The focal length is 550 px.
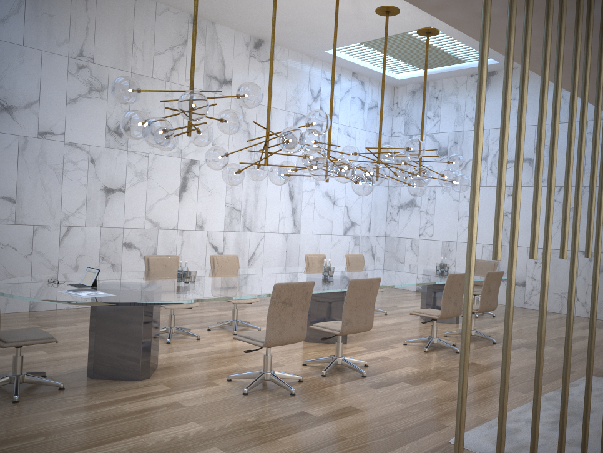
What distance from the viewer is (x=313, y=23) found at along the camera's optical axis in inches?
384

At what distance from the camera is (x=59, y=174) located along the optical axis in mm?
8240

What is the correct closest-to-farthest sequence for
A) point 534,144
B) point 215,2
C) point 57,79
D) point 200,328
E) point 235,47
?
point 200,328
point 57,79
point 215,2
point 235,47
point 534,144

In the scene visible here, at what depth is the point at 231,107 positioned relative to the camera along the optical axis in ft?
34.0

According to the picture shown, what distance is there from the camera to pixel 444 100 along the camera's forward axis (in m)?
12.8

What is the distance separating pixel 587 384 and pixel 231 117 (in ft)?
15.7

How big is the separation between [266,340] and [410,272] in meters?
4.27

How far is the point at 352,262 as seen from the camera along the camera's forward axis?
967 cm

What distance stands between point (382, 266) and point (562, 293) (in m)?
4.05

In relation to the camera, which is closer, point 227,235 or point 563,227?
point 563,227

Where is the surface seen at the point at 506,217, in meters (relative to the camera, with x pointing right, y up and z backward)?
(4.33, 0.20, -11.65)

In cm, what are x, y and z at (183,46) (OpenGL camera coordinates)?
(-203, 310, -960)

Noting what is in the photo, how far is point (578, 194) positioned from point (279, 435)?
2.84m

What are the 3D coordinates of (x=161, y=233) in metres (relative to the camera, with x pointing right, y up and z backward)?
(-2.39, -0.12, -9.46)

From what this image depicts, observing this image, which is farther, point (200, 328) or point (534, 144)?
point (534, 144)

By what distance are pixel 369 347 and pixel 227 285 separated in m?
2.24

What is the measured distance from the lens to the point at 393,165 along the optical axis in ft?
26.6

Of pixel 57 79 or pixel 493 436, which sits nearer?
pixel 493 436

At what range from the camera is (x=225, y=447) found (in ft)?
12.1

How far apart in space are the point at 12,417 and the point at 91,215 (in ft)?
16.3

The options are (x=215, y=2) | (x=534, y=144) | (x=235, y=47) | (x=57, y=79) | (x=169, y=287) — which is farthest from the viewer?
(x=534, y=144)

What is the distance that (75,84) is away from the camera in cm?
835

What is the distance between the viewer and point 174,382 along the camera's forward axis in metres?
5.05
